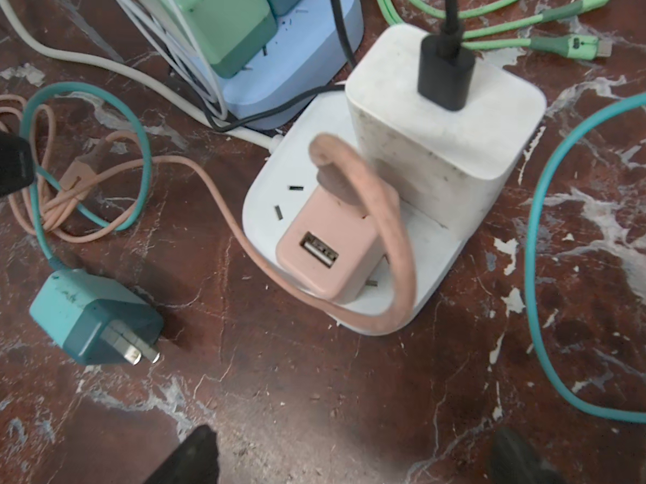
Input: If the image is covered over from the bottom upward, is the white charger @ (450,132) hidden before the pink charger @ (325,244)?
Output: no
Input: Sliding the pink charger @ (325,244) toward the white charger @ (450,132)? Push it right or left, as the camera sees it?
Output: right
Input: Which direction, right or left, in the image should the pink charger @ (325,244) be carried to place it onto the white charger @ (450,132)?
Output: right
